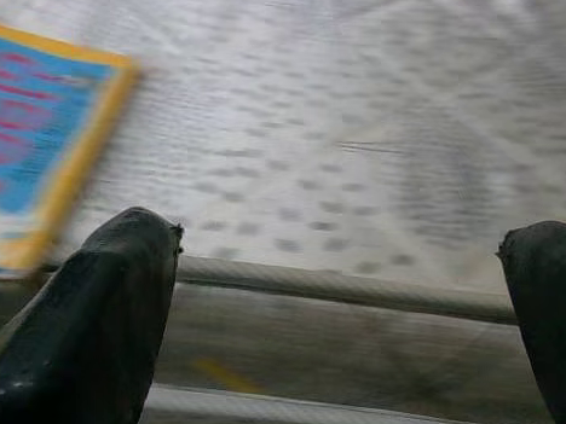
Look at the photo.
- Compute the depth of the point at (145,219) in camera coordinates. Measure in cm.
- 9.4 cm
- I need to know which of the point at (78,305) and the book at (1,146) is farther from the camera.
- the book at (1,146)
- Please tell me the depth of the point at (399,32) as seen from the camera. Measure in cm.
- 33.6 cm
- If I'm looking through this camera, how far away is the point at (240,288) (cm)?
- 20.7 cm
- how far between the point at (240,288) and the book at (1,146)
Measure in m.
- 0.133 m
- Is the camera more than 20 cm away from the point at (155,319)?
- no
